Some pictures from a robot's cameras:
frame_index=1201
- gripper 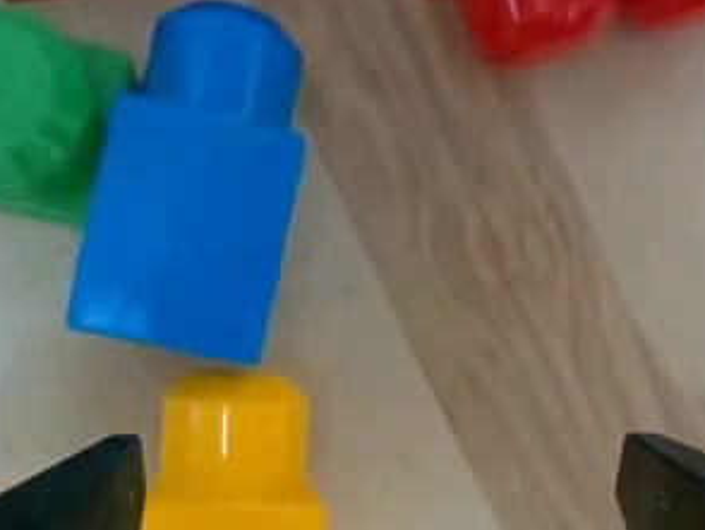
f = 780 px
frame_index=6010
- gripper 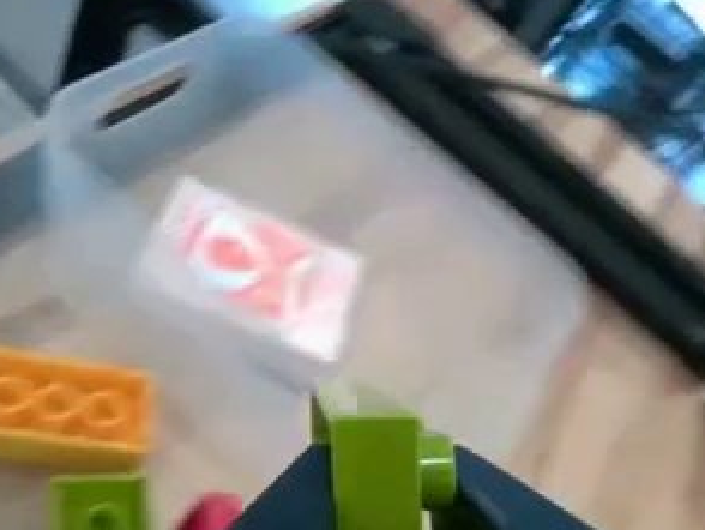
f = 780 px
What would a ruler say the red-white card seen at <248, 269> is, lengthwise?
9.1 centimeters
